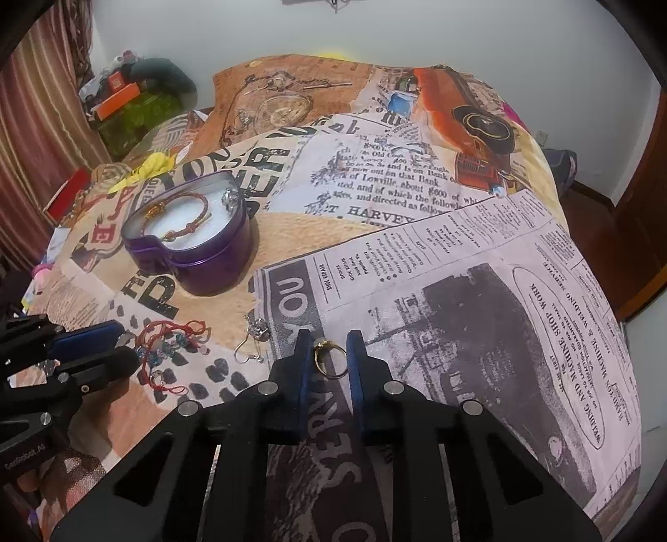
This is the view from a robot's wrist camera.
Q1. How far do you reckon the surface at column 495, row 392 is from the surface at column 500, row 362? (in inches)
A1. 0.6 in

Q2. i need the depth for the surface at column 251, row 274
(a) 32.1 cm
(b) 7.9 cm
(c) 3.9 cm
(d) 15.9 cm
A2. (d)

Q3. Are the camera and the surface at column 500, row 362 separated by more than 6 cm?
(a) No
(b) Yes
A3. (b)

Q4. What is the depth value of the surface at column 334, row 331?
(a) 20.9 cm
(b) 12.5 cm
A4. (b)

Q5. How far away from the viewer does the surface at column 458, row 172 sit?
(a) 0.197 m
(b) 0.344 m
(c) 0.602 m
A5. (a)

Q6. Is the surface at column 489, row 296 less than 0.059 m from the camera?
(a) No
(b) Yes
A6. (a)

